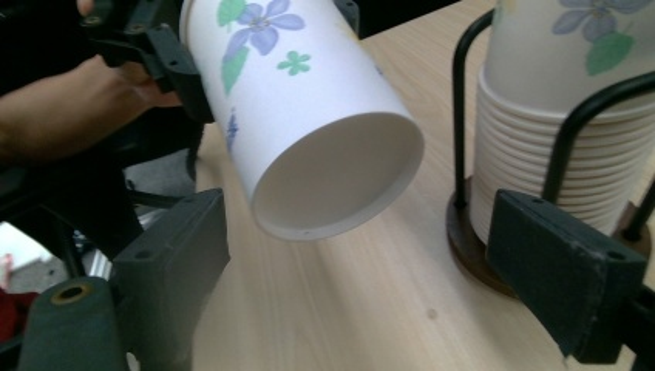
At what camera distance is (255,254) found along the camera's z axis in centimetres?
26.4

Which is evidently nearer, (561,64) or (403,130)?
(403,130)

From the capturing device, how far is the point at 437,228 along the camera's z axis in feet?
0.772

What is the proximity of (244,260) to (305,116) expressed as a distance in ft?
0.678

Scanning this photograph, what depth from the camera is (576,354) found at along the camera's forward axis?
68 millimetres

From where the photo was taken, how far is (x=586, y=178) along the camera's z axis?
14.0 centimetres

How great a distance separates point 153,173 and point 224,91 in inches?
63.43

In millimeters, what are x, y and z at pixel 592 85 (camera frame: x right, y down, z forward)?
(92, -34, 116)

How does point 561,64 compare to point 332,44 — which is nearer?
point 332,44

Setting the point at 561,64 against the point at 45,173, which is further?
the point at 45,173

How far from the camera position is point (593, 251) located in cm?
6.4

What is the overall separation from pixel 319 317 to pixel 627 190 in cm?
17.4

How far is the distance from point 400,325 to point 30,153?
0.420 meters

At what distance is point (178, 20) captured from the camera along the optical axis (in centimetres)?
14.6

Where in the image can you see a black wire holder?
(570, 132)

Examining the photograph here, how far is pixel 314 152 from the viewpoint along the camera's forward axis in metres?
0.084

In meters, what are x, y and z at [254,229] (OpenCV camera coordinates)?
(-0.061, 0.038, 0.283)

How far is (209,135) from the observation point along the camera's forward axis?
42.3cm
